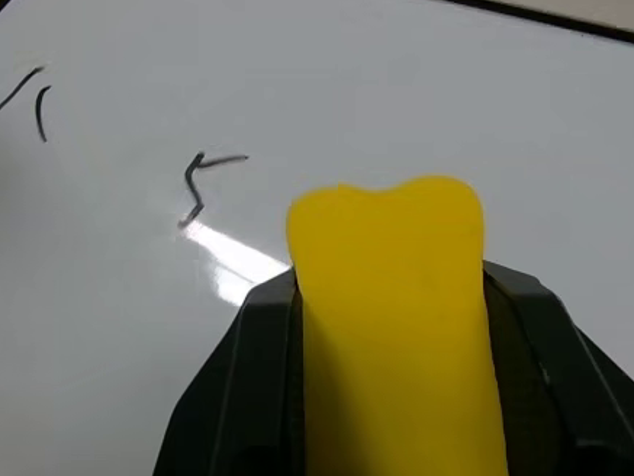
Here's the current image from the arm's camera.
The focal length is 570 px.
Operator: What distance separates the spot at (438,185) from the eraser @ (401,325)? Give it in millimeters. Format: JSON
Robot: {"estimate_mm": 26}
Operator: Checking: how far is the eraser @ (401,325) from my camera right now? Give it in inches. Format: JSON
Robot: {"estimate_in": 3.5}
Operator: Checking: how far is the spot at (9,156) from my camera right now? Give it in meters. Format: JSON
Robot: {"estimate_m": 0.200}
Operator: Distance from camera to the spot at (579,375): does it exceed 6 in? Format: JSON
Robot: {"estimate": false}
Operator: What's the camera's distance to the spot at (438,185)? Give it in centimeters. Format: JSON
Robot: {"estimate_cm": 9.9}
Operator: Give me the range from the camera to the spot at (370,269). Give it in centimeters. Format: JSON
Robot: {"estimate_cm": 9.4}
